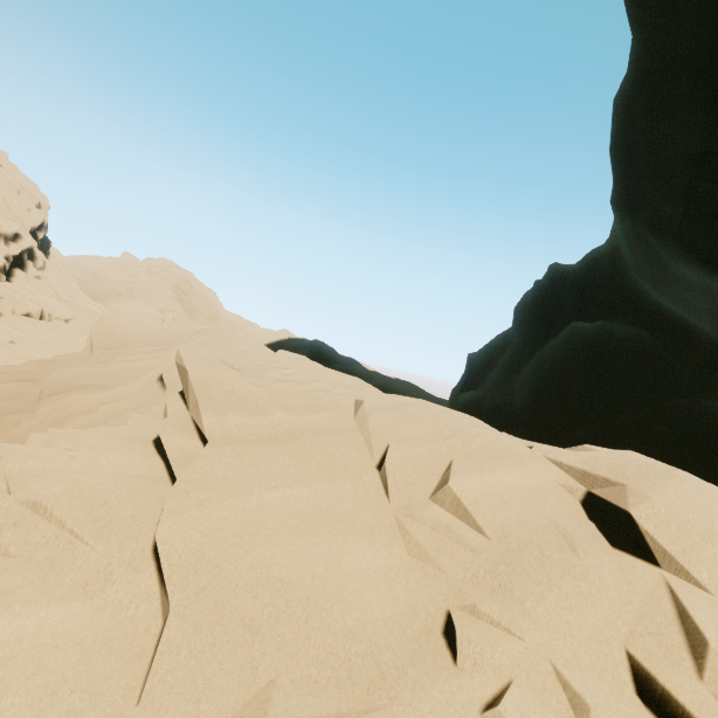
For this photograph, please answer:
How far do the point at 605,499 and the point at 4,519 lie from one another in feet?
16.0

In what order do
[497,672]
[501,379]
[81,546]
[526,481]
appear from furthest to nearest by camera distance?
[501,379], [526,481], [81,546], [497,672]

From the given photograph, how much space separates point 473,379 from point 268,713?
75.2 feet

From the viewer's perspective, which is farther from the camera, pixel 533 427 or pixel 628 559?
pixel 533 427

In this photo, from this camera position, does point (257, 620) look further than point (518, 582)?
No

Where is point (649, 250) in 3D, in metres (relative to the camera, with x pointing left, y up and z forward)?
(-7.87, 2.92, 10.23)

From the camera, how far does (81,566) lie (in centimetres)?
263

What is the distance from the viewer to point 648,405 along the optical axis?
10.7m

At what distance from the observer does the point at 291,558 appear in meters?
2.70

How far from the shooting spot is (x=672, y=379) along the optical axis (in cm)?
1061

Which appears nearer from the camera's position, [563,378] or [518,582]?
[518,582]

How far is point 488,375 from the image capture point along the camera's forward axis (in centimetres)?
2005

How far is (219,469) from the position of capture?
3.29m

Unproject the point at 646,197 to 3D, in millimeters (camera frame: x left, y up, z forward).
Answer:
(-7080, 3991, 9319)

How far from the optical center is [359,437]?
4266mm

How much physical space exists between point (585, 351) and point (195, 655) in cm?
1277

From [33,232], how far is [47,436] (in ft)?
175

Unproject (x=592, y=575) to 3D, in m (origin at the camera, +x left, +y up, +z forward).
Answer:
(-1.77, -1.65, 2.85)

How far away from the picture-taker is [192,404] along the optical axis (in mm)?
4098

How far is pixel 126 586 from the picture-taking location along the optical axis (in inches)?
103

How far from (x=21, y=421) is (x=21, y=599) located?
7.43 meters

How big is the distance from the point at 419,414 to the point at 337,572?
2.30 meters

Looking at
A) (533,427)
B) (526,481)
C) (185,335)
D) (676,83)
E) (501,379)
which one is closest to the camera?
(526,481)
